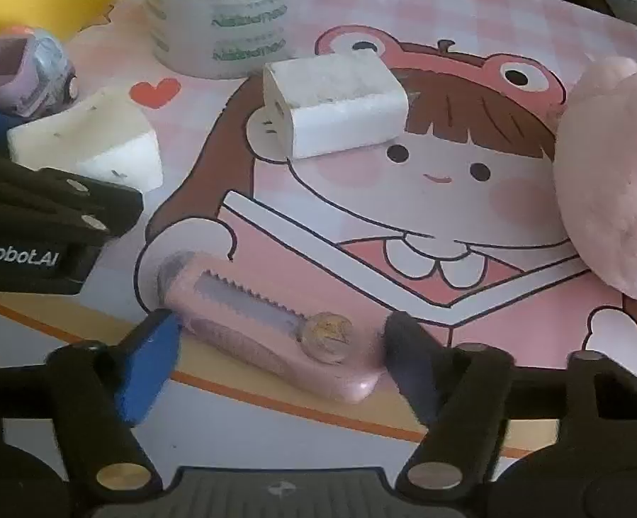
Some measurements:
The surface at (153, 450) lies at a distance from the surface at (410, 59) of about 23 centimetres.
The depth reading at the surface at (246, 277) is 16 centimetres.
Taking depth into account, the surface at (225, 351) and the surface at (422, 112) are 15 centimetres apart.
